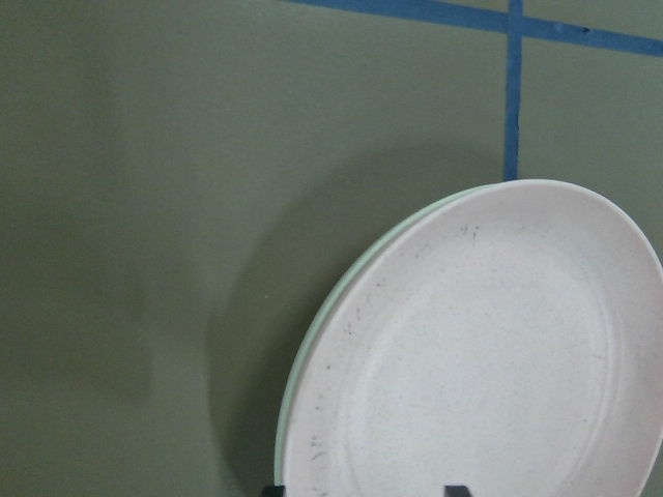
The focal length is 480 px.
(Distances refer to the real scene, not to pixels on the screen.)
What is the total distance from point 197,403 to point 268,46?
150mm

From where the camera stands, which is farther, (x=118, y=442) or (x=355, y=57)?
(x=355, y=57)

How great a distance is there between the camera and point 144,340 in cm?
18.9

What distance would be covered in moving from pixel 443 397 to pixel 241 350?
102 millimetres

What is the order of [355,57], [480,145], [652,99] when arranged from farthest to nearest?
[652,99], [480,145], [355,57]

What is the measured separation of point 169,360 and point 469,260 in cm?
14.2

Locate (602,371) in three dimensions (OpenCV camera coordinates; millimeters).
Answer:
(153, 68, 272)

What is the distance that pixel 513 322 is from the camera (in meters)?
0.248

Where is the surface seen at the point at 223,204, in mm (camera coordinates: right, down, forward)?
(-44, -19, 196)

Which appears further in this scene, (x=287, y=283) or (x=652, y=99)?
(x=652, y=99)

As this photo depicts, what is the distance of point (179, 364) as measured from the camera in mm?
196

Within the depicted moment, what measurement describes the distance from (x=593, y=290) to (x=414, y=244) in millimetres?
121

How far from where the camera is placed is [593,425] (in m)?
0.273

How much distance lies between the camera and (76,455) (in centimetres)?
18.4

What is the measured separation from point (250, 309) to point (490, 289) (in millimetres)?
119

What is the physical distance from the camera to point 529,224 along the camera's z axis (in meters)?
0.233

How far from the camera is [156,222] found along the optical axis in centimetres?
18.6

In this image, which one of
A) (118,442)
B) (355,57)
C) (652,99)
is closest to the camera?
(118,442)

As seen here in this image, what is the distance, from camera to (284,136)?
203mm

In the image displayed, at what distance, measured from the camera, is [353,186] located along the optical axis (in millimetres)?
219

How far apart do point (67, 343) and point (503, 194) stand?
186mm

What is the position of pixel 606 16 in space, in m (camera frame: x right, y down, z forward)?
(0.155, -0.133, 0.271)
